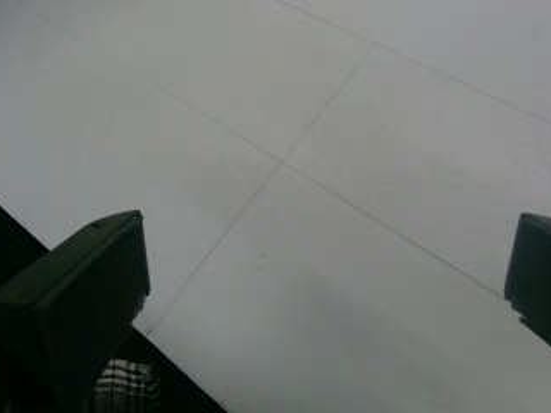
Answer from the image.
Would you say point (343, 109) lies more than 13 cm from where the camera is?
Yes.
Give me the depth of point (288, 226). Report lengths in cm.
Close to 18.8 cm.
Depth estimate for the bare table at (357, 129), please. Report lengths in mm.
Roughly 200 mm from the viewpoint.
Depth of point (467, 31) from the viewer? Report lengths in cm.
Roughly 21.1 cm from the viewpoint.
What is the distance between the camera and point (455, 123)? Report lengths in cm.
Roughly 19.3 cm.
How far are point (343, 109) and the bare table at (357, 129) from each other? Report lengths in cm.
It comes to 1.5 cm.
